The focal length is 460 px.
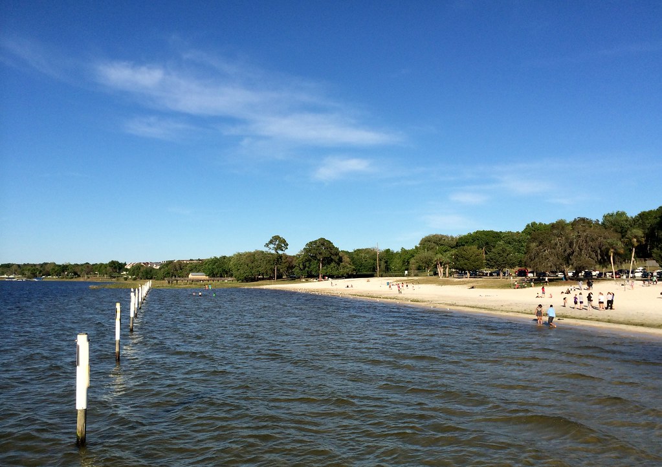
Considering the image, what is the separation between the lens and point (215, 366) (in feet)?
67.6

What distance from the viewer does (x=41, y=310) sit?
5781 cm

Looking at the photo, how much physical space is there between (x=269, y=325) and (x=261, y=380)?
20.1 m

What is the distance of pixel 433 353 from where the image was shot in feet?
76.8

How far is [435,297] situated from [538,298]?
1573 cm

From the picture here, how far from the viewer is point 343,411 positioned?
13.6m

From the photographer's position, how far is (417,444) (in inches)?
430

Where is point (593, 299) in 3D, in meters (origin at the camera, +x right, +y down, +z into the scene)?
(27.60, 6.97, 48.00)

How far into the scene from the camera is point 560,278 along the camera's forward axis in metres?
77.0

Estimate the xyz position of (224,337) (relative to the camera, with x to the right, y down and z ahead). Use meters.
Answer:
(-7.14, 6.98, 30.72)

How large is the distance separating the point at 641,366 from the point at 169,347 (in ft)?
78.8

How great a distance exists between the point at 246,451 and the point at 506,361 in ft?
48.3

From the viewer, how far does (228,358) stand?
22.5 metres

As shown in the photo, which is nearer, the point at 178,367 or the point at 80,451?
the point at 80,451

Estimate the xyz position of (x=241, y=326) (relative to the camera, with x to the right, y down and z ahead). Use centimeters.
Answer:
(-731, 760, 3741)

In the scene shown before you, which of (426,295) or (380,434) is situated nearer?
(380,434)

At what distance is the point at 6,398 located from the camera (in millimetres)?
15062

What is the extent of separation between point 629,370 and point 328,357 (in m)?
13.0

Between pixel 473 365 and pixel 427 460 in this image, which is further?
pixel 473 365

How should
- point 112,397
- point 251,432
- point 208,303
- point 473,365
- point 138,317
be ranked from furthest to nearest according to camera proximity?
point 208,303 → point 138,317 → point 473,365 → point 112,397 → point 251,432

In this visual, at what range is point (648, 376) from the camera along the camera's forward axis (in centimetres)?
1762

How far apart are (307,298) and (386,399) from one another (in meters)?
63.9

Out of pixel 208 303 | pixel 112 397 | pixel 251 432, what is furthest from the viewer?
pixel 208 303
